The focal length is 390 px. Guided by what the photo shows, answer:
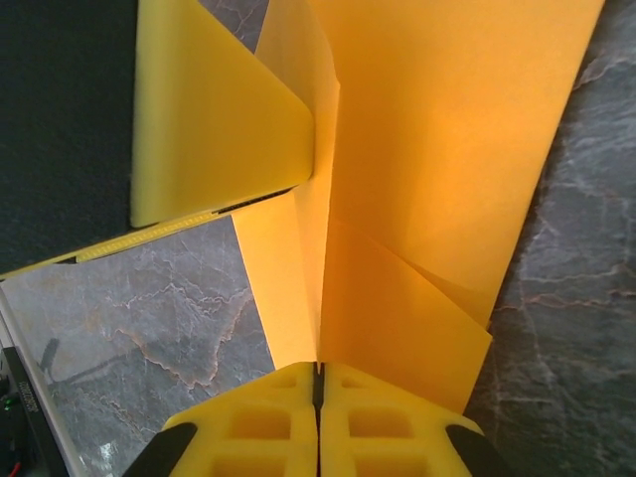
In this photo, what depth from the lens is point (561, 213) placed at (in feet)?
0.23

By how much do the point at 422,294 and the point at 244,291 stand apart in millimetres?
67

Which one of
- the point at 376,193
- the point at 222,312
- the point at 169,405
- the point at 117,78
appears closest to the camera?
the point at 117,78

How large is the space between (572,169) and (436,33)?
0.131 ft

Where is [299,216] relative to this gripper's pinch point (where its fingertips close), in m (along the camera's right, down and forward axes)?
(-0.007, -0.041, 0.016)

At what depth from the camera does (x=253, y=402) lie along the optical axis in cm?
7.0

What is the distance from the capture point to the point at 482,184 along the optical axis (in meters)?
0.08

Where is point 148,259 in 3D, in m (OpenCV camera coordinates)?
(-0.082, 0.012, 0.183)

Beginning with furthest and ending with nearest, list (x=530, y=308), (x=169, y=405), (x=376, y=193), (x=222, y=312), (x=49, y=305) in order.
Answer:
(x=49, y=305) > (x=169, y=405) > (x=222, y=312) > (x=376, y=193) > (x=530, y=308)

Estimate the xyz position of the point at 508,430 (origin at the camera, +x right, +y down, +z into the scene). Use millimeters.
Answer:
(36, 38, 74)

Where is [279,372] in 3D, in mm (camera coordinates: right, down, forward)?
(-9, 29, 83)

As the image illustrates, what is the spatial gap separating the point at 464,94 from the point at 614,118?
2.6cm

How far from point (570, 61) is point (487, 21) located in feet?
0.06

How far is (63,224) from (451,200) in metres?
0.07

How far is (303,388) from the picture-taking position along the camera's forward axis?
7.5 cm

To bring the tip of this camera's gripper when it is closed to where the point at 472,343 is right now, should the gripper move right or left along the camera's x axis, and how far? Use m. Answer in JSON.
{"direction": "right", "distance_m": 0.030}

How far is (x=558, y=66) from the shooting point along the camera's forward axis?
68mm

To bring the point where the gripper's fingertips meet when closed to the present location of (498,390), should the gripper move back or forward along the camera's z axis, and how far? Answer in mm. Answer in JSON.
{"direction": "back", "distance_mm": 17}

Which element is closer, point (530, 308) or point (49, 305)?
point (530, 308)

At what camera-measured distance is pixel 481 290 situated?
0.08m

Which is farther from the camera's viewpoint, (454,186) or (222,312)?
(222,312)

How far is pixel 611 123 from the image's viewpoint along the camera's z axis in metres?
0.06

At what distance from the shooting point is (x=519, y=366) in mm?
73

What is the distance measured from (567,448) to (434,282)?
0.121 ft

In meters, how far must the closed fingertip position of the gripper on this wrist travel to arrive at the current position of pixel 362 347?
0.01

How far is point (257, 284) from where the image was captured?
0.12 metres
